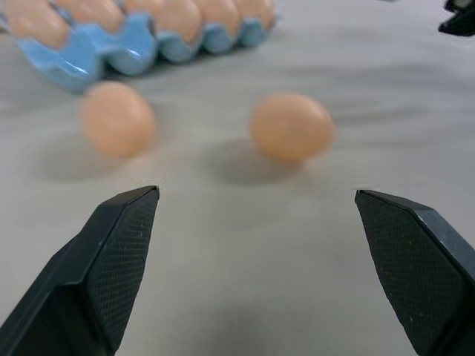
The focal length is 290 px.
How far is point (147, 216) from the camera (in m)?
0.092
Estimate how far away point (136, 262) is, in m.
0.079
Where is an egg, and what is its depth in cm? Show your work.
Position in the image: (292, 127)
Edges: (250, 127), (335, 127)
Size in pixels = 335 - 250 = 85 px
Physical size ≈ 5.0 cm
Depth = focal length * physical size / size in pixels = 290 * 5.0 / 85 = 17.1 cm
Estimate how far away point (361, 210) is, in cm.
10.2
